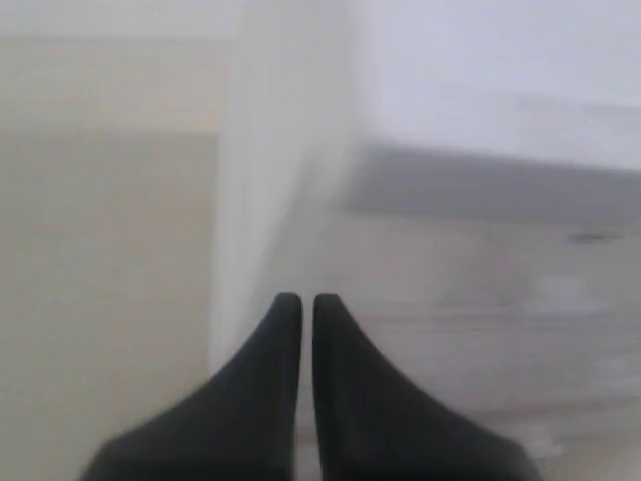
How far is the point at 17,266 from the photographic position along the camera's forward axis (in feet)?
1.038

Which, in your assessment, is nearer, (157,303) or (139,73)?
(157,303)

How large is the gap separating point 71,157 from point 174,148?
0.076 metres

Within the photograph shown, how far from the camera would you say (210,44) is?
1.620ft

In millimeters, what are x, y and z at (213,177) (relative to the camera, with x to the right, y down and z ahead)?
(-84, -32, 397)

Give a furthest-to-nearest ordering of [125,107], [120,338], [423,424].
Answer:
[125,107] → [120,338] → [423,424]

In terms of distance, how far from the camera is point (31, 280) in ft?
1.025

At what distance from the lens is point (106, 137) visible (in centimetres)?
40.1

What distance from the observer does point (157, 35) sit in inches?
18.11

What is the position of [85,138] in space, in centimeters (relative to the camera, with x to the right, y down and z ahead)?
(-18.5, -6.3, 39.6)

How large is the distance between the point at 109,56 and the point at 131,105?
0.063m

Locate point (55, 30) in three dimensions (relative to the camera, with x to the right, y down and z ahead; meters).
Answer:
(-0.226, -0.161, 0.428)

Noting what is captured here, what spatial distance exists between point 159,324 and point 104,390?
0.048 metres

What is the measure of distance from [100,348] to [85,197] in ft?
0.392

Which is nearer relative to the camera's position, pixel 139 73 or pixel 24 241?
pixel 24 241

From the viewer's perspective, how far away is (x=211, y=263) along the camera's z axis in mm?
345

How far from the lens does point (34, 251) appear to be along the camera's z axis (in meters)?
0.325

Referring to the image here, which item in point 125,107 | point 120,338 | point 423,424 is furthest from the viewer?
point 125,107

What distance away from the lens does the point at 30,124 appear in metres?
0.392

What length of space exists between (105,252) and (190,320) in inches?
3.06

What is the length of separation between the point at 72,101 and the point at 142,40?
0.301 feet

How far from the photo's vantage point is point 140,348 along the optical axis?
11.73 inches
